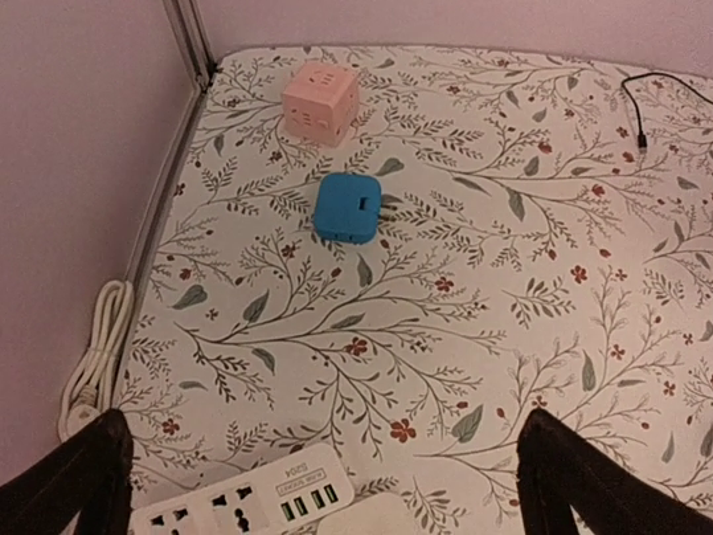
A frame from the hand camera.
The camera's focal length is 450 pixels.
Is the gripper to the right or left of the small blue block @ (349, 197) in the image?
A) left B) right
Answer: A) left
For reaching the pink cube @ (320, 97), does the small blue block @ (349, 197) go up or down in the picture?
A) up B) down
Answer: A) up
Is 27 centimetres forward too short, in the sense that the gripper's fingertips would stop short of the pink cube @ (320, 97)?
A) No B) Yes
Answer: B) Yes
